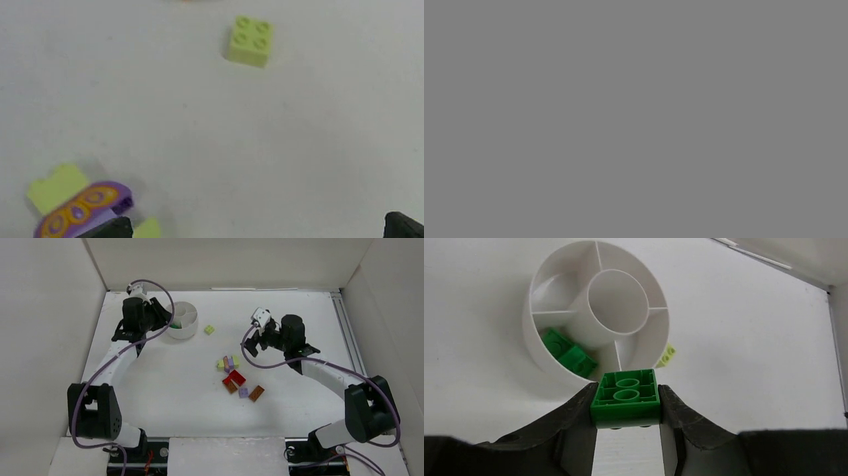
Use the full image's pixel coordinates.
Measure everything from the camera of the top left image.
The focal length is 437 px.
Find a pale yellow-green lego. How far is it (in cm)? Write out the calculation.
Pixel: (251, 42)
Endpoints: (243, 63), (254, 19)
Size in the image = √((254 − 243)² + (63 − 19)²) = 45 px
Physical size ≈ 3.7 cm
Depth = focal length × physical size ÷ size in the image = 437 × 3.7 ÷ 45 = 35.9 cm
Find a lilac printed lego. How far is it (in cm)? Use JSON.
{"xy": [85, 211], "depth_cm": 25.7}
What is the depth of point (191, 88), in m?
0.339
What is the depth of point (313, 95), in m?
0.363
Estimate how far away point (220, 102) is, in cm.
34.0
